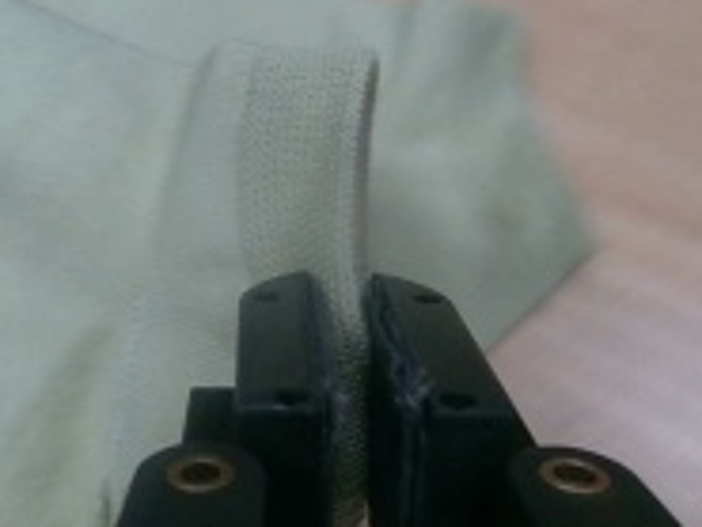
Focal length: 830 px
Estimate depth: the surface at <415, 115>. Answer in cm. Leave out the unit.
21

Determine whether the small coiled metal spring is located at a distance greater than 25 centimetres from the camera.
Not visible.

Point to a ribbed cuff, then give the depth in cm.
<301, 142>, 11 centimetres

